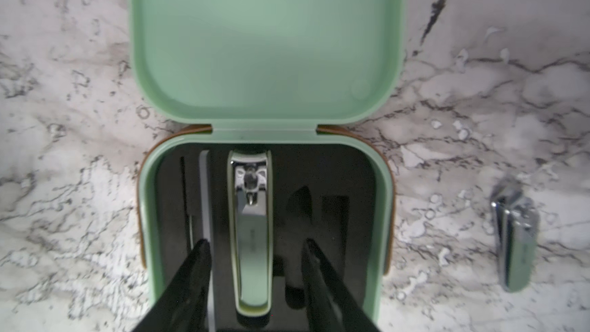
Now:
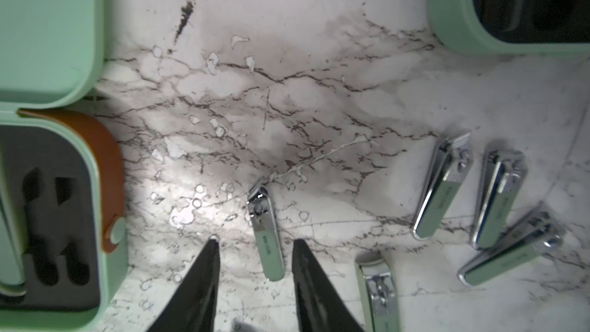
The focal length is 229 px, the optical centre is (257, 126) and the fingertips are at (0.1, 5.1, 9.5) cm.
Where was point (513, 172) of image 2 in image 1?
out of view
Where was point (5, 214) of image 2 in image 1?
[267, 237]
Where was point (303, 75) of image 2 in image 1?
[565, 62]
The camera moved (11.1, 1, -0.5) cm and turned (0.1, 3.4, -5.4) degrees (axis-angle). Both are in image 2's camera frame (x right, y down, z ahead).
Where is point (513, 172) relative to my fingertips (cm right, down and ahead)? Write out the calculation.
Same point in image 1: out of view, so can't triangulate
Estimated depth ≈ 11.6 cm
Right of the camera = (x - centre x) × depth / focal length = (513 - 257) × 11.6 / 229 = 13.0 cm
Down from the camera = (y - centre y) × depth / focal length = (172 - 126) × 11.6 / 229 = 2.3 cm
From the fingertips = (right, down, depth) - fingertips = (13.0, 2.3, 11.6) - (0.1, 5.1, 9.5) = (12.9, -2.8, 2.1) cm
Would closing now pinch that exact spot? no
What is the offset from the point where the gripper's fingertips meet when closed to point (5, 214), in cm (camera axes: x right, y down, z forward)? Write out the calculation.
Same point in image 1: (267, 237)
Lens distortion: small
With the camera's turn undone = (267, 237) rotated by (-0.1, -3.4, 5.4) degrees = (243, 237)
Shift in x = 243 - 5 = 238 px
Pixels from centre = 243 - 257 = -14 px
Depth = (focal length × move right - pixels from centre × move ahead) / shift = (229 × 11.1 - (-14) × (-0.5)) / 238 = (2541.9 - 7) / 238 = 2534.9 / 238 = 10.7 cm
Right of the camera ≈ -11.8 cm
Down from the camera ≈ 3.9 cm
From the fingertips = (right, down, depth) - fingertips = (-11.8, 3.9, 10.7) - (0.1, 5.1, 9.5) = (-11.9, -1.2, 1.2) cm
Would closing now pinch that exact spot? no
